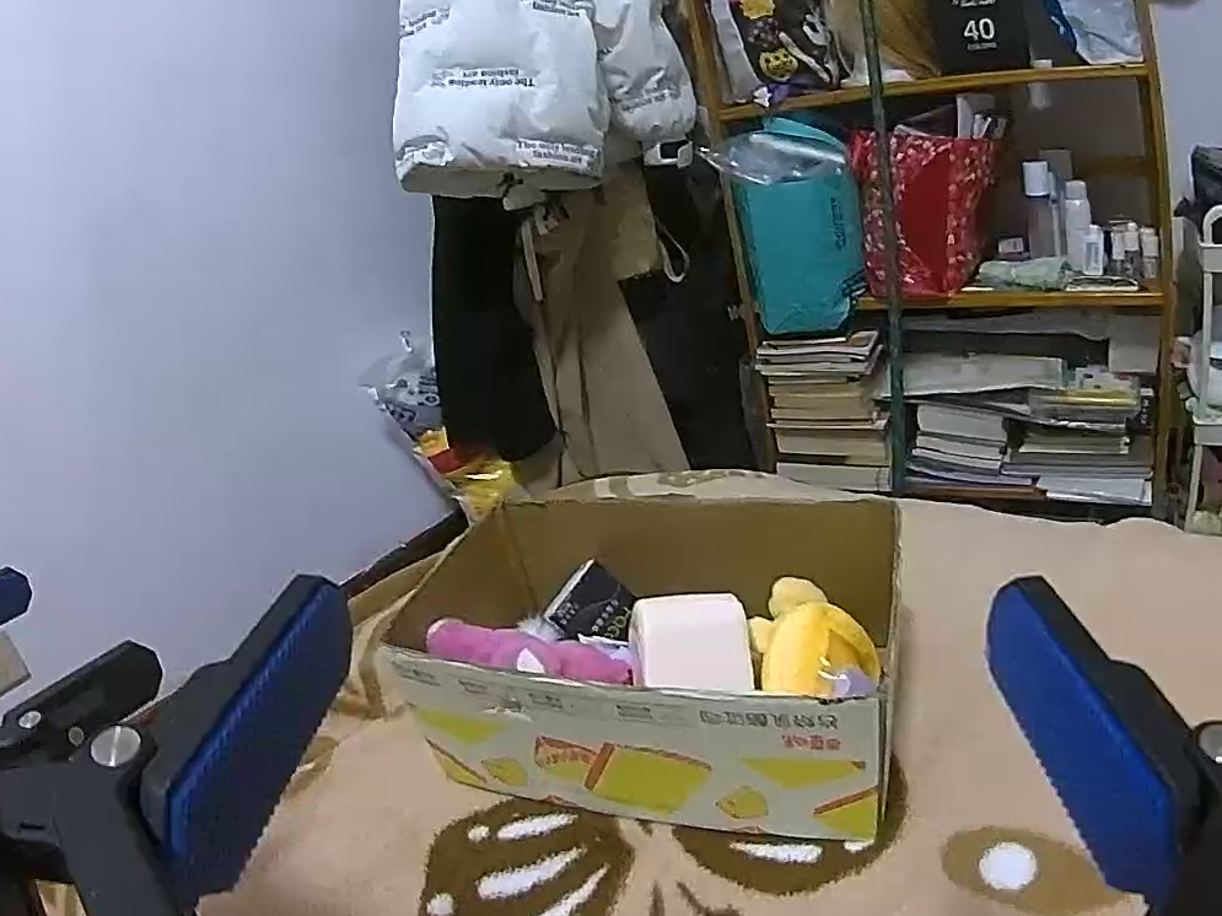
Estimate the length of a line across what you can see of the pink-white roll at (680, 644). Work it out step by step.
True size ≈ 5.5 cm
Opposite edges: (630, 644), (748, 644)
Apparent size = 748 - 630 = 118 px
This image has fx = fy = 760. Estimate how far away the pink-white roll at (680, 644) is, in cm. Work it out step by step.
Distance = focal length × true size / apparent size = 760 × 5.5 / 118 = 35.4 cm
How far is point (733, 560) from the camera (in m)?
0.426
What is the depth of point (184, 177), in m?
1.042
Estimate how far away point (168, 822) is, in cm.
5.4
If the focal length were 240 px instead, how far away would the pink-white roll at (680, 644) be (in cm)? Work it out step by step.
Distance = focal length × true size / apparent size = 240 × 5.5 / 118 = 11.2 cm
